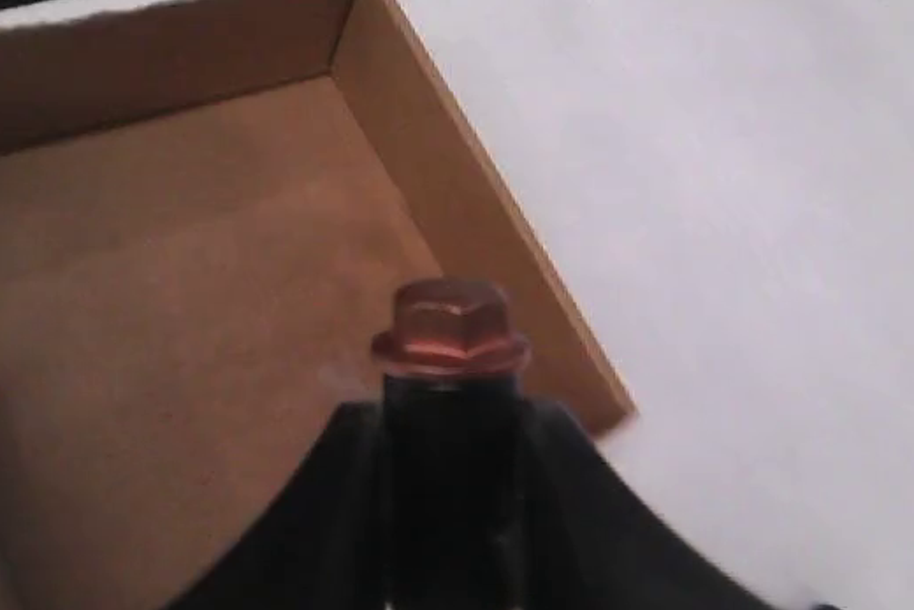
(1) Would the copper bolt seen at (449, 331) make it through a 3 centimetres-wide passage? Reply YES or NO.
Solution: YES
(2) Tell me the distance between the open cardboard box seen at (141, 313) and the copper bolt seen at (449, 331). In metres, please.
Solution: roughly 0.136 metres
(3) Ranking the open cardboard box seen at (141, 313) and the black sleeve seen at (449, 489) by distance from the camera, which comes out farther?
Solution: the open cardboard box
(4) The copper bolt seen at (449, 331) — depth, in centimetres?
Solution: roughly 10.2 centimetres
